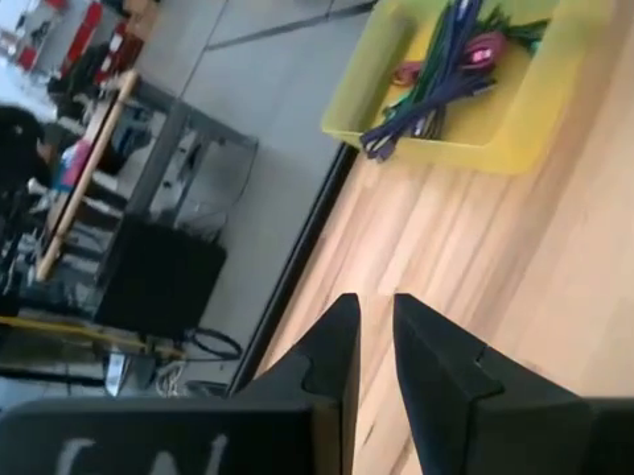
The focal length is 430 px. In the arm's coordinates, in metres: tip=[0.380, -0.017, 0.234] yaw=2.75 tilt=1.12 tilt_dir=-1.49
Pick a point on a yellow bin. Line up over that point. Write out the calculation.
Yellow bin: pixel (525, 99)
Where the gripper would land: (627, 433)
Offset right in the picture ≈ 0.022 m (as if seen from straight overhead; perspective puts the point's pixel left of the landing spot)
Offset up in the picture ≈ 0.221 m
Picture right, in the arm's axes = (cos(yaw), sin(yaw)) = (cos(2.75), sin(2.75)) = (-0.924, 0.382)
Picture up, in the arm's axes = (-sin(yaw), cos(yaw)) = (-0.382, -0.924)
Move = offset right × picture right + offset up × picture up = 0.022 × (-0.924, 0.382) + 0.221 × (-0.382, -0.924) = (-0.105, -0.196) m
Target = tip + move = (0.380, -0.017) + (-0.105, -0.196) = (0.275, -0.213) m
Length of the move = √((-0.105)² + (-0.196)²) = 0.222 m
Lined up to begin with (within 0.02 m)? 0.222 ≥ 0.02, so no
